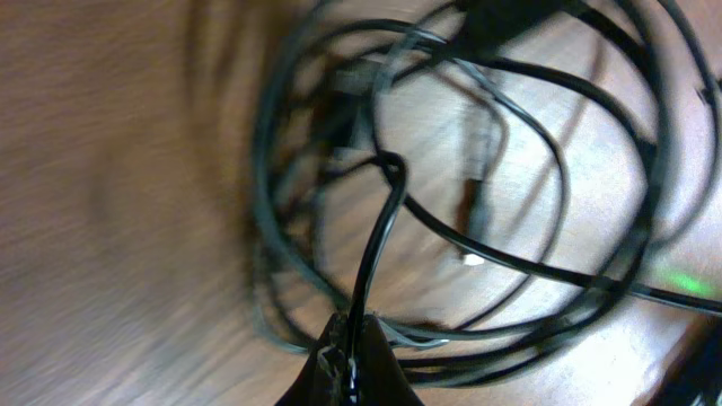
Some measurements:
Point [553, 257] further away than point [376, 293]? Yep.
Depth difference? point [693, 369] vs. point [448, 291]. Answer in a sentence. It's 15.3 cm deeper.
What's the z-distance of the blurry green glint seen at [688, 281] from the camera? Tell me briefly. 28.9 cm from the camera.
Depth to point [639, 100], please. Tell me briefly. 20.4 cm or so.
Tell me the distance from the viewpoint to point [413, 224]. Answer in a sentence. Point [413, 224] sits about 15.8 cm away.
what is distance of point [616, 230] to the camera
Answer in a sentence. It's 22.7 cm away.
